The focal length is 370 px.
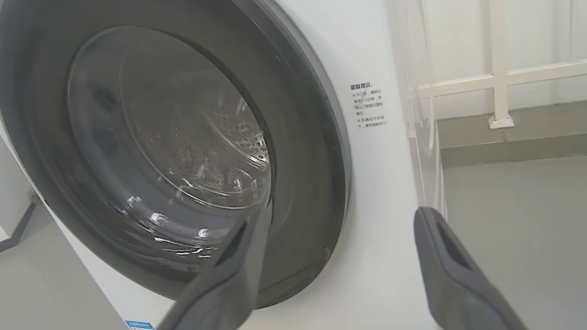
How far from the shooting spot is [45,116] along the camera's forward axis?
1.623 ft

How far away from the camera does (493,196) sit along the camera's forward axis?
0.89 meters

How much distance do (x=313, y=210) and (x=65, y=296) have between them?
96.7 centimetres

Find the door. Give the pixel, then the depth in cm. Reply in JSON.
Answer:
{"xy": [35, 113], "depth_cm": 49.1}

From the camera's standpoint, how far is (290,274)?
17.37 inches

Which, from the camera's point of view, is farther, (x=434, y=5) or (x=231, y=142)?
(x=434, y=5)

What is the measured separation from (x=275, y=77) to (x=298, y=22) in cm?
5.5

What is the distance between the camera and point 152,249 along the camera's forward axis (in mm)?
536

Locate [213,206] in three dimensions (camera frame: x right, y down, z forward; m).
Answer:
(-0.113, 0.060, 0.541)

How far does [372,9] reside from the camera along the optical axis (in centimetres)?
30.1

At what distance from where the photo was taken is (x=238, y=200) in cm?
51.9

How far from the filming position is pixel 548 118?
0.98 meters

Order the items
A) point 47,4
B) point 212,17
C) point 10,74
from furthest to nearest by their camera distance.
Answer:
point 10,74
point 47,4
point 212,17

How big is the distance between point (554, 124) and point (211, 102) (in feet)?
3.16

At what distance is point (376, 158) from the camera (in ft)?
1.21

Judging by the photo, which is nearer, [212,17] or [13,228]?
[212,17]

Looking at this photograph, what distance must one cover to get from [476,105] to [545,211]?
0.39 m

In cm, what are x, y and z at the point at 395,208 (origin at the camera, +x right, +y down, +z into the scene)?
(10.9, 4.7, 38.8)
